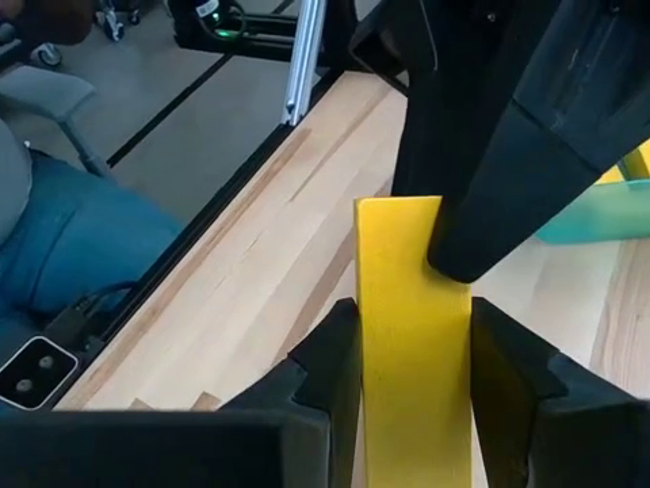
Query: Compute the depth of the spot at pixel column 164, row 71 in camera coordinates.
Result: About 251.0 centimeters.
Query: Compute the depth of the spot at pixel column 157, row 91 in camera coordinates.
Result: About 237.3 centimeters.
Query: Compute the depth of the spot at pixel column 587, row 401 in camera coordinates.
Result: About 5.8 centimeters.
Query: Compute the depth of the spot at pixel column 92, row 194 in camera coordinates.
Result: About 78.3 centimeters.
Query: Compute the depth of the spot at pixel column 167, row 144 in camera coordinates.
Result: About 204.5 centimeters.
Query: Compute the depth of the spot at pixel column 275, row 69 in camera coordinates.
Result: About 227.6 centimeters.
